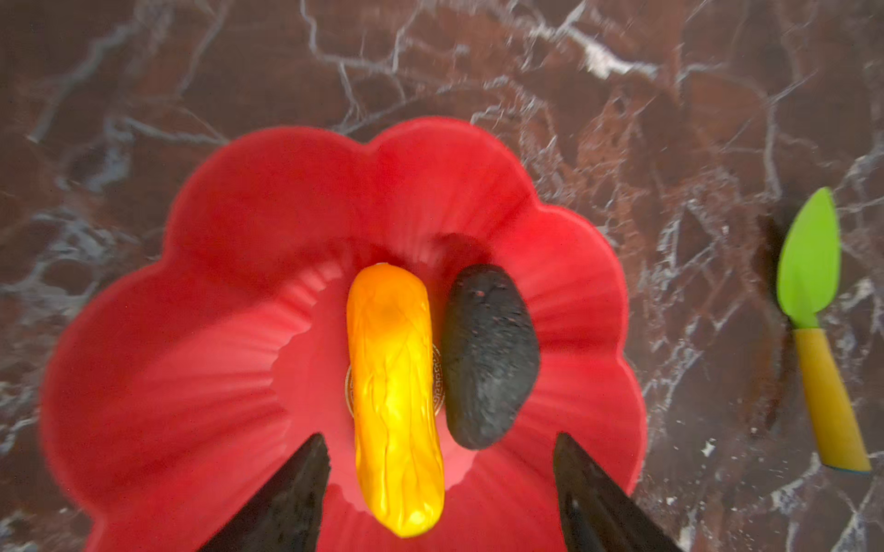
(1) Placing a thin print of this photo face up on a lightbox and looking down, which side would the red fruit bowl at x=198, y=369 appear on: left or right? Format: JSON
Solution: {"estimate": "left"}
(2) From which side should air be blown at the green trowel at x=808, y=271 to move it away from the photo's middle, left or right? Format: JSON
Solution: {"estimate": "left"}
